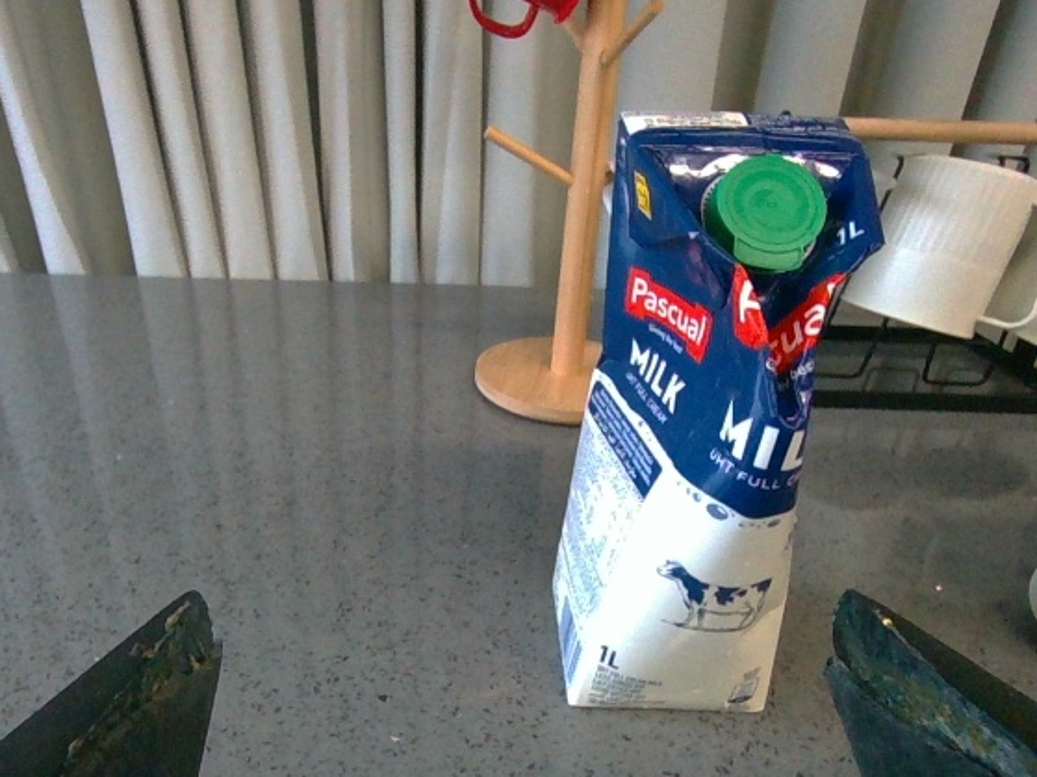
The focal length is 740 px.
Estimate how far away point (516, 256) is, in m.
0.714
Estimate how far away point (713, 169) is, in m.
0.207
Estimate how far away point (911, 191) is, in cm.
45.5
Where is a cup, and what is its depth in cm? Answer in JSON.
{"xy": [956, 214], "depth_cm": 43.7}
